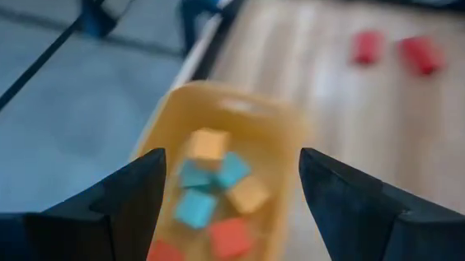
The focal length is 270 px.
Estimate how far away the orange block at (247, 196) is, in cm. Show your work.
Real size ≈ 3.3 cm
Endpoints: (234, 206), (263, 184)
Size in pixels = √((263 - 234)² + (206 - 184)²) = 36 px
Depth = focal length · real size / size in pixels = 270 · 3.3 / 36 = 24.8 cm
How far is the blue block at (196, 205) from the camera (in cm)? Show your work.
Real size ≈ 2.9 cm
Endpoints: (188, 224), (203, 193)
Size in pixels = √((203 - 188)² + (224 - 193)²) = 34 px
Depth = focal length · real size / size in pixels = 270 · 2.9 / 34 = 23.0 cm
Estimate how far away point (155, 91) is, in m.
1.370
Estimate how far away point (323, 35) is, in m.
0.398
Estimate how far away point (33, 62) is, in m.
1.573
